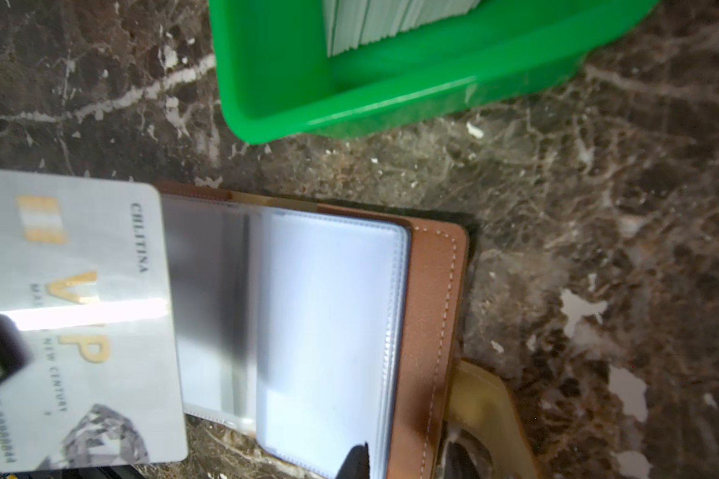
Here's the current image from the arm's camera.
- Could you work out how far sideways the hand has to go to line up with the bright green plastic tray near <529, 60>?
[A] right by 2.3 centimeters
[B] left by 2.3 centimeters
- [A] right by 2.3 centimeters
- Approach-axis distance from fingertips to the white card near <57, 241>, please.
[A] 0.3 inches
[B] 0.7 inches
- [B] 0.7 inches
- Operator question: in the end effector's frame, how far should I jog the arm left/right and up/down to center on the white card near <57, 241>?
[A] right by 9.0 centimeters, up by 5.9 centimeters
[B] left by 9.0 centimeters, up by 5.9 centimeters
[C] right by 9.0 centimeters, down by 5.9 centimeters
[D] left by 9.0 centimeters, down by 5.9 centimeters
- [B] left by 9.0 centimeters, up by 5.9 centimeters
